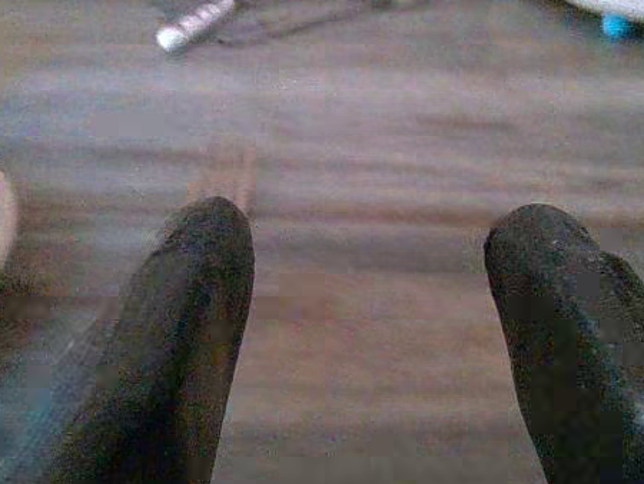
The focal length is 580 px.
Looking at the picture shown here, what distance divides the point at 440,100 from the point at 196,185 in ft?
0.390

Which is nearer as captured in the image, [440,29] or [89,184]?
[89,184]

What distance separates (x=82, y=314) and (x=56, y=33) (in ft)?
0.769

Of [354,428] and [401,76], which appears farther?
[401,76]

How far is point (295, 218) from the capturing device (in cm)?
18.5

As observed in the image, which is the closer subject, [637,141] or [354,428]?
[354,428]

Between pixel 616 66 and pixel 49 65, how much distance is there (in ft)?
0.948

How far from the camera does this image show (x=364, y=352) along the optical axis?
143 mm

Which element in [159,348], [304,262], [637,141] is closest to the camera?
[159,348]

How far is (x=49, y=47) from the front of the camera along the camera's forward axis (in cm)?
30.1

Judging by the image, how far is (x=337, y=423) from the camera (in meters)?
0.128

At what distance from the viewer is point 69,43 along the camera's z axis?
1.006 ft

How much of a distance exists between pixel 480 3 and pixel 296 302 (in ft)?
0.951

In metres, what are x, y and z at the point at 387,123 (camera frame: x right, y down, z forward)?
(0.027, -0.049, 0.236)

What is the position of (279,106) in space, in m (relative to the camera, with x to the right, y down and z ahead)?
(-0.019, -0.059, 0.250)

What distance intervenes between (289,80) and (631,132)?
0.152 m

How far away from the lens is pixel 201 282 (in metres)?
0.074

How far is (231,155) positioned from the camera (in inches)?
8.49

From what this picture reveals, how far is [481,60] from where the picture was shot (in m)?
0.293

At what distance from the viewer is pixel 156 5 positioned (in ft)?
1.168

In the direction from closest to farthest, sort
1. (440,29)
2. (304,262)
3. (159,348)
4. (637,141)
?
(159,348) → (304,262) → (637,141) → (440,29)

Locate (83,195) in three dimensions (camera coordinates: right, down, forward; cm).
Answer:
(-8.0, -1.6, 19.3)

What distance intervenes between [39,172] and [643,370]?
0.656 feet
